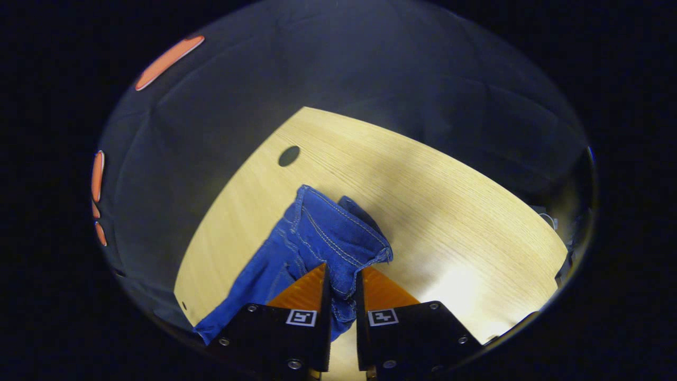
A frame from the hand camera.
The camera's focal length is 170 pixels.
**Who's farther from the camera here, the spot at 256,219 or the spot at 384,220?**
The spot at 256,219.

**Along the viewing direction, how far away is the spot at 448,189?**
About 184 millimeters.

**The spot at 479,244 closer than 290 millimeters to the lens?**
Yes.

**How far is the spot at 221,291 from me, looking through this camera?**
About 231 millimeters.

**how far away is the spot at 241,258 from the camera in this shot**
About 248 millimeters.

